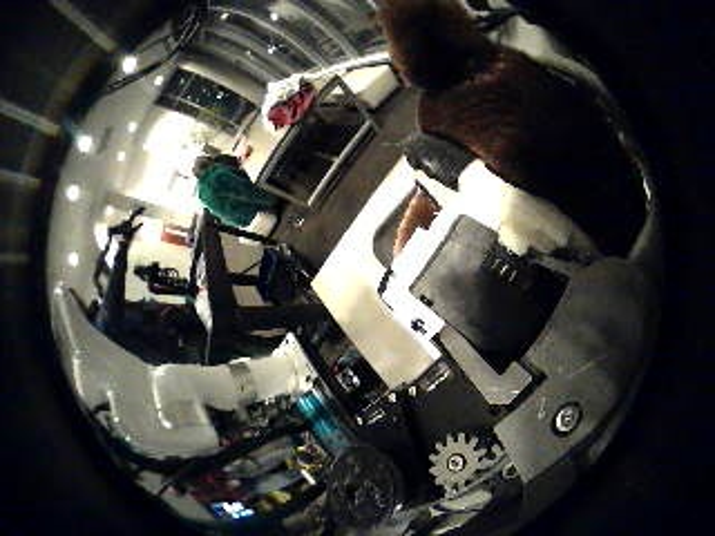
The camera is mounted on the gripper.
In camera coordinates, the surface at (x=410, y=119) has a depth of 1131 millimeters.
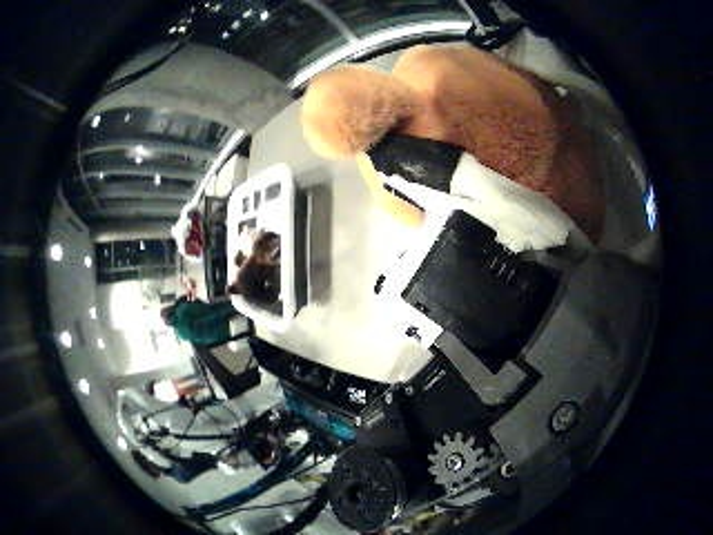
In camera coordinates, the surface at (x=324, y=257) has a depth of 428 millimeters.
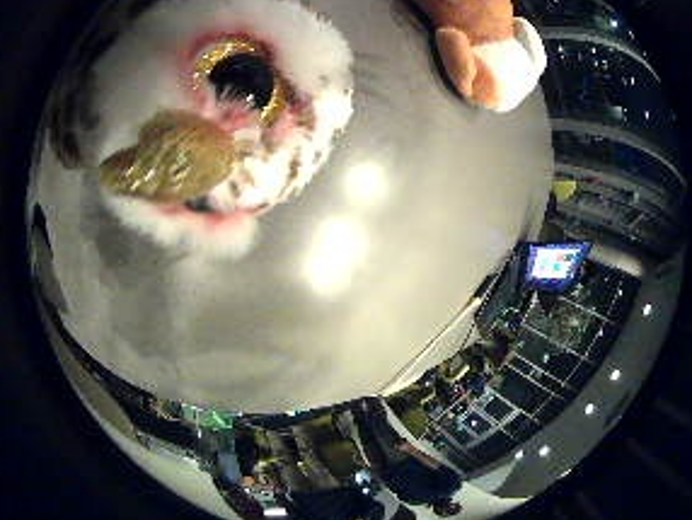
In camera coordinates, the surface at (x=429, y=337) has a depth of 300 millimeters.
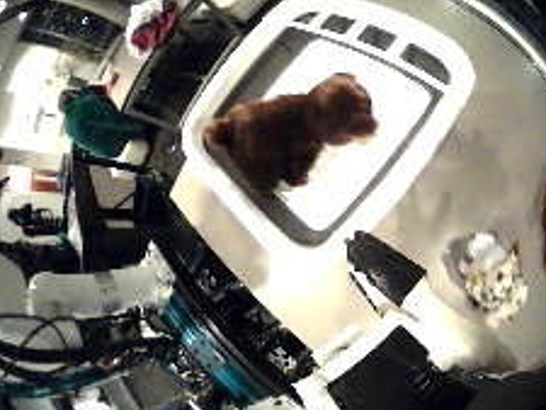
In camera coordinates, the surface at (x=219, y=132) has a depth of 179 millimeters.
